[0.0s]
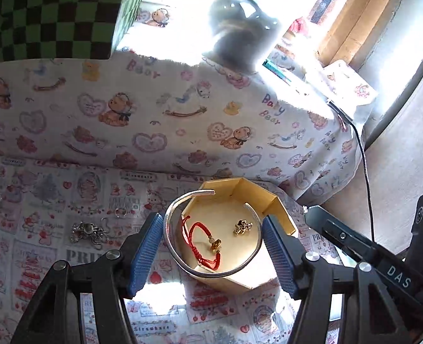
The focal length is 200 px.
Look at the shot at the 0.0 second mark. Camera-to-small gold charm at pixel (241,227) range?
roughly 22 cm
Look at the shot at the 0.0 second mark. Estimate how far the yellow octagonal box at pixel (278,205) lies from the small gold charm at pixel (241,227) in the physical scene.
roughly 5 cm
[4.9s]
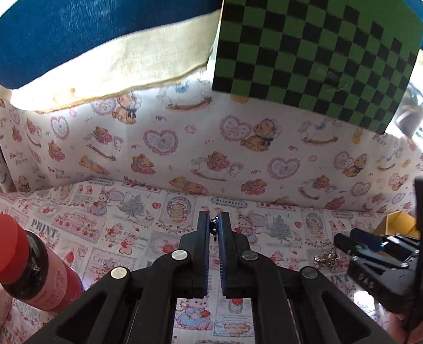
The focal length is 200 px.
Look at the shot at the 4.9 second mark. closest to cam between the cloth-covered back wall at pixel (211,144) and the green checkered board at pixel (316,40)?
the green checkered board
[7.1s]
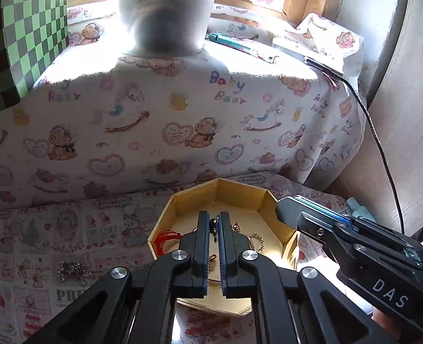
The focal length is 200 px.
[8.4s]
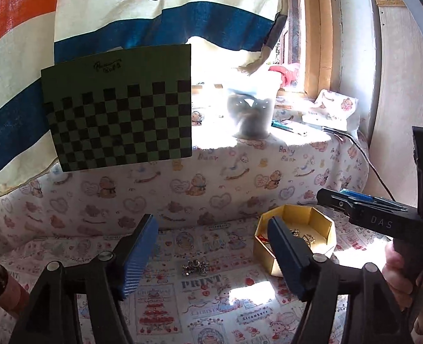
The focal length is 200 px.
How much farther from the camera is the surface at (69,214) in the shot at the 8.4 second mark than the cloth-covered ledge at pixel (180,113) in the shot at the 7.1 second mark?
9 cm
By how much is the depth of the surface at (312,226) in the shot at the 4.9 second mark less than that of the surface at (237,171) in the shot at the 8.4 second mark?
7 cm
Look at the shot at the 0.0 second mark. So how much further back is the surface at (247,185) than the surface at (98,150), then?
roughly 5 cm
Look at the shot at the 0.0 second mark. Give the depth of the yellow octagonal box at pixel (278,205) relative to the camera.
roughly 22 cm
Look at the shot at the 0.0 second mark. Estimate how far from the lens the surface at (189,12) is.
roughly 18 cm
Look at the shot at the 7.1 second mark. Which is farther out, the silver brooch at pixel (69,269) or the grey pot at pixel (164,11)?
the silver brooch
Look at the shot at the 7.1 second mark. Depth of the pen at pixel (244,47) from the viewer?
roughly 16 cm
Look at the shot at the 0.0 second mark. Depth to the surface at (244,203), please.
roughly 25 cm
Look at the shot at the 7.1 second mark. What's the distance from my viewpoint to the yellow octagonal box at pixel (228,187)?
roughly 19 cm
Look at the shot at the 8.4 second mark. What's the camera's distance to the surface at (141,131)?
roughly 20 cm
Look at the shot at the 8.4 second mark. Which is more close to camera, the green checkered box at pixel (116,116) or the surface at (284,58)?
the green checkered box at pixel (116,116)
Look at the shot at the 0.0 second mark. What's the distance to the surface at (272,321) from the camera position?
roughly 16 cm
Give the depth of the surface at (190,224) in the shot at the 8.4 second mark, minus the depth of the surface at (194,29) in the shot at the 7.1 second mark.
20 cm
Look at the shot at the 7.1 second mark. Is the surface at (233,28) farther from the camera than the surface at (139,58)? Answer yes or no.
yes
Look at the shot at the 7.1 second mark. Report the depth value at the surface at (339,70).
roughly 18 cm
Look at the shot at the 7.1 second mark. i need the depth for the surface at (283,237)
roughly 18 cm
